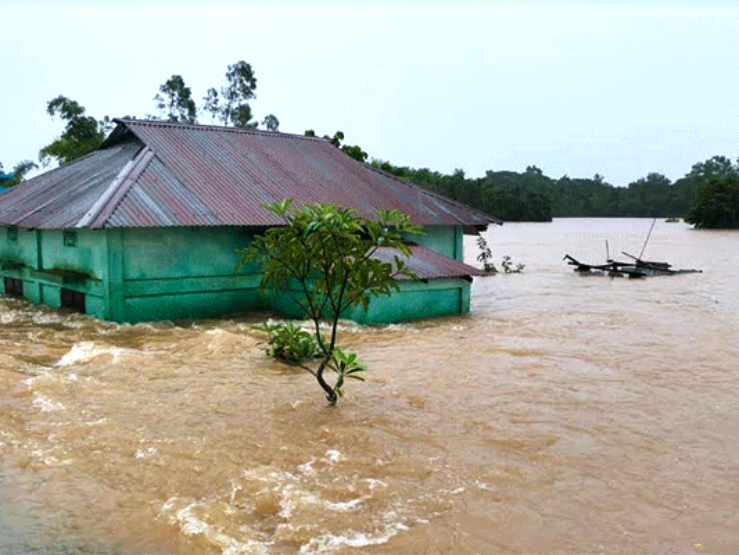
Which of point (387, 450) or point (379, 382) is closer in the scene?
point (387, 450)

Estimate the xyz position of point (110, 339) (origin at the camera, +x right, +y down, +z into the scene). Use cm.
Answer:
(-416, 99, 1221)

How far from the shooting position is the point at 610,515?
5335mm

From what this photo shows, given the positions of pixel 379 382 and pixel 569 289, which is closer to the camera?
pixel 379 382

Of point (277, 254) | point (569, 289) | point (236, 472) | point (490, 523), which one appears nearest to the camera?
point (490, 523)

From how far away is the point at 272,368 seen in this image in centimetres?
1012

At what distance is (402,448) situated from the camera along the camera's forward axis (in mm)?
6744

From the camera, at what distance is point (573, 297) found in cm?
2064

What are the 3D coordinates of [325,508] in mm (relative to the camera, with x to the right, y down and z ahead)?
(-313, 1636, 5335)

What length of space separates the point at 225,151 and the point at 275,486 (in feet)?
42.4

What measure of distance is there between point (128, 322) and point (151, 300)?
1.98 ft

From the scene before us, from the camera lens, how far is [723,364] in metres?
11.1

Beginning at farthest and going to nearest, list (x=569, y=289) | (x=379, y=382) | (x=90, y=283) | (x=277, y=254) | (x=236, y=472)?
(x=569, y=289), (x=90, y=283), (x=379, y=382), (x=277, y=254), (x=236, y=472)

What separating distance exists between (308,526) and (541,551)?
5.02 ft

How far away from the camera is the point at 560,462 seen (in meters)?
6.50

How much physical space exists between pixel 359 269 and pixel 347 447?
5.85 ft

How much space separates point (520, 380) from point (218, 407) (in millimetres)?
3999

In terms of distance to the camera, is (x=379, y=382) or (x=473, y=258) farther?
(x=473, y=258)

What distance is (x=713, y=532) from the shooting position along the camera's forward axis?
16.6 feet

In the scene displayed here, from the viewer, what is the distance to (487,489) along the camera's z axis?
5.79 metres

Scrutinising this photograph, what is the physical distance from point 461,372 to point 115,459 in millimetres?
5112

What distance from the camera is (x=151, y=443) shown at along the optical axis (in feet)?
22.3

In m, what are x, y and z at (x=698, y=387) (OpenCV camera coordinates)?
(4.24, 1.42, 9.53)
